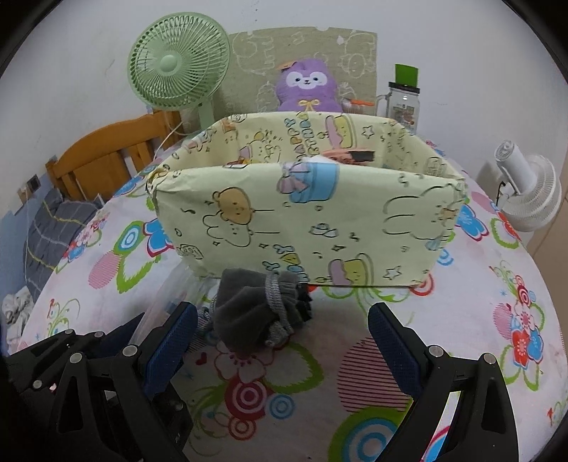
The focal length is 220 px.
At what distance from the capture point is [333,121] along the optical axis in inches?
7.96

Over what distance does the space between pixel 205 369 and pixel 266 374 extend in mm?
42

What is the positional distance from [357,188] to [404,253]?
0.199 feet

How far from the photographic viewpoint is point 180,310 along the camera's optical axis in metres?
0.097

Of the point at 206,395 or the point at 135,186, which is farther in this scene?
the point at 135,186

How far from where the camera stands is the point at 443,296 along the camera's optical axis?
14.3 cm

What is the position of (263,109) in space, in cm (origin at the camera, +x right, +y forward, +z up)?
(-5.0, 51.3, 36.2)

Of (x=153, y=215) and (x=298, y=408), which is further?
(x=153, y=215)

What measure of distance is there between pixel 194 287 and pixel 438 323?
19.7 cm

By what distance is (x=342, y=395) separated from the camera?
0.107 meters

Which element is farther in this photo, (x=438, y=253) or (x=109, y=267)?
(x=109, y=267)

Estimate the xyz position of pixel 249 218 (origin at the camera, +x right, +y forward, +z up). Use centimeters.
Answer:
(-1.8, 11.7, 1.4)

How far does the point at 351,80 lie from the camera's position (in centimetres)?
42.4

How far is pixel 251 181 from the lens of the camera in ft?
0.332

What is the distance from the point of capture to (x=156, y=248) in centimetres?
21.1

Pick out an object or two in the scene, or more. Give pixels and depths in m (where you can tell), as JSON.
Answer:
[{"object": "grey drawstring pouch", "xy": [248, 316], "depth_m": 0.119}, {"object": "purple plush toy", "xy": [305, 85], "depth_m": 0.375}, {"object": "white fan", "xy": [529, 192]}, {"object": "green lid", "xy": [406, 75], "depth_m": 0.291}]

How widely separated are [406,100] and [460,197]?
39.2cm

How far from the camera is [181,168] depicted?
14.2 cm
